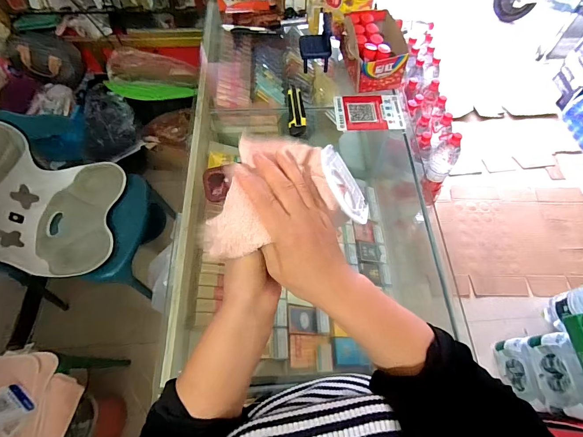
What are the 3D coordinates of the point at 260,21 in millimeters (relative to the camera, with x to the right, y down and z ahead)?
(-81, -551, 934)

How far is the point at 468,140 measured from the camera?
2.085 meters

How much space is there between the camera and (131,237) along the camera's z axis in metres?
1.188

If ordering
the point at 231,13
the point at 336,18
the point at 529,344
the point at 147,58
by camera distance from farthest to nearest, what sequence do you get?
the point at 147,58 → the point at 529,344 → the point at 231,13 → the point at 336,18

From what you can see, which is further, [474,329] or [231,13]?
[474,329]

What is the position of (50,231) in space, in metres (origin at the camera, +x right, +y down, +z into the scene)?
(-0.809, 0.043, 1.182)

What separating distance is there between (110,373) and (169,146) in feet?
3.329

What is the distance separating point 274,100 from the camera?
39.44 inches

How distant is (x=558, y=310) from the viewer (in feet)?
4.696

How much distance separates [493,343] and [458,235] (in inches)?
23.23

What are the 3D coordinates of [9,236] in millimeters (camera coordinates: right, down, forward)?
(-879, 56, 1105)

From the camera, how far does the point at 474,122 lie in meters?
2.143

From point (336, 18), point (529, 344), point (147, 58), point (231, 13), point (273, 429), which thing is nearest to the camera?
point (273, 429)

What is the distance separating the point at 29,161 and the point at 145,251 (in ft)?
1.542

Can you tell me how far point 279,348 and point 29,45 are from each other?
60.49 inches

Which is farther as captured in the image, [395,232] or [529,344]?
[529,344]

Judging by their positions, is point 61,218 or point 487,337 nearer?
point 61,218

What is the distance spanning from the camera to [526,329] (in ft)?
4.835

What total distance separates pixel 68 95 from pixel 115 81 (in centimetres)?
20.5

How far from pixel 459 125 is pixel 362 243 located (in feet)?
5.858

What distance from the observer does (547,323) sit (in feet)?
4.858

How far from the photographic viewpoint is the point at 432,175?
1214mm

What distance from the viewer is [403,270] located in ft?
2.958
